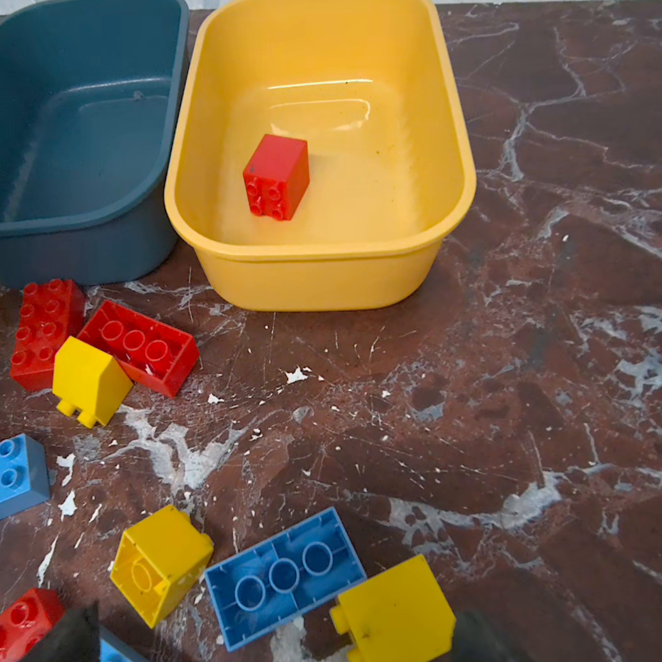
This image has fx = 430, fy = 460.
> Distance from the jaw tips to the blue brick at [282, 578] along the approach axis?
Estimated 2.9 in.
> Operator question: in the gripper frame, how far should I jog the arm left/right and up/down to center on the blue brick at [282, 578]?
It's 0.3 in to the right and 2.9 in down.
